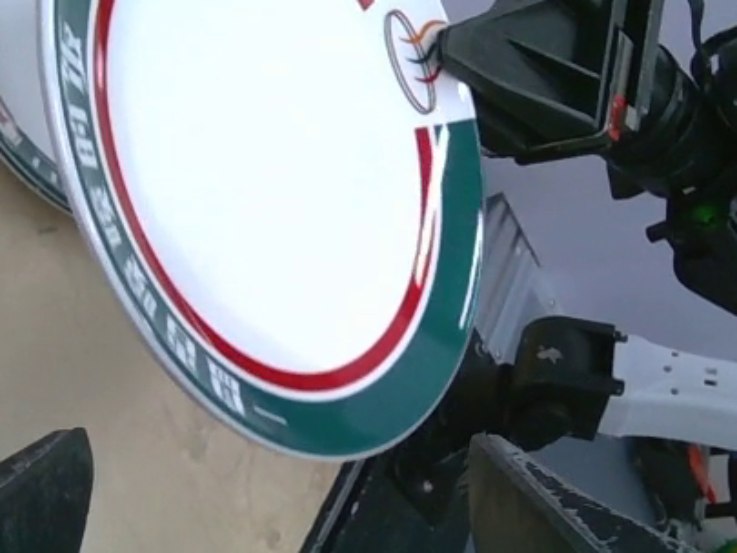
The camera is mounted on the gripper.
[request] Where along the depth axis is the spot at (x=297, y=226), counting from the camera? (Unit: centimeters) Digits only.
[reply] 25.2
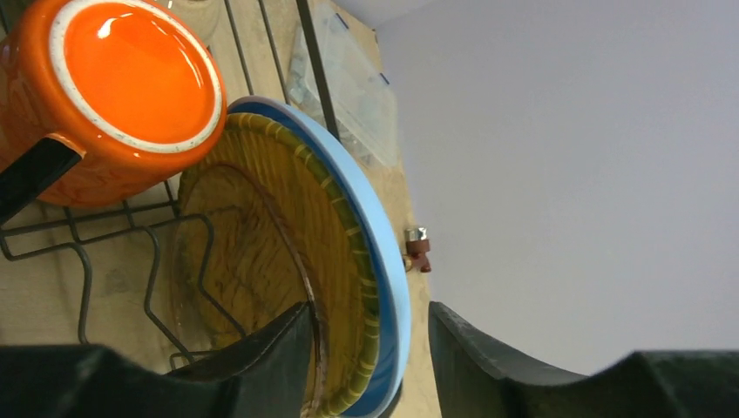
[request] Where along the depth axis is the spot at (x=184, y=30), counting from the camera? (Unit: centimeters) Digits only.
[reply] 18.4
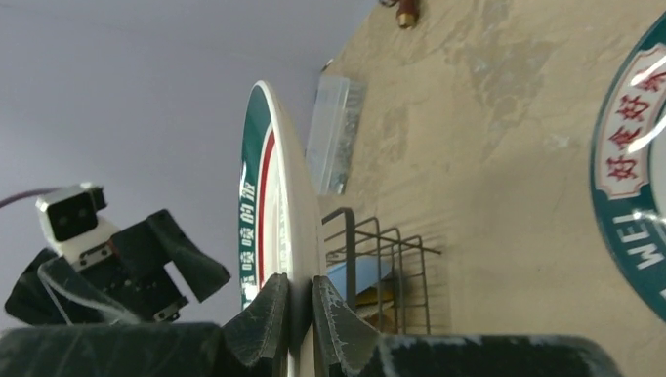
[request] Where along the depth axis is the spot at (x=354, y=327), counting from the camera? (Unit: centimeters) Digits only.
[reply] 8.9
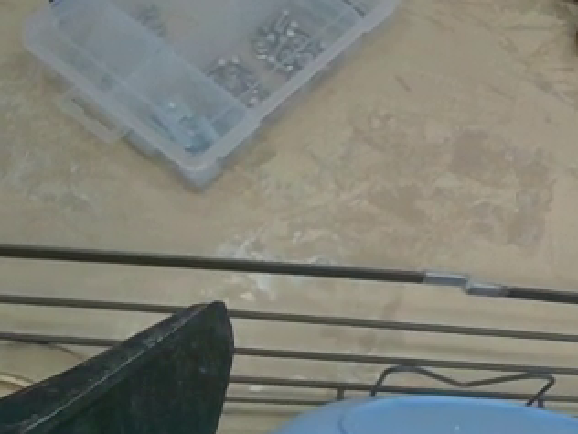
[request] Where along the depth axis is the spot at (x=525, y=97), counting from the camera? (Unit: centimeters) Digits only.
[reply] 54.5
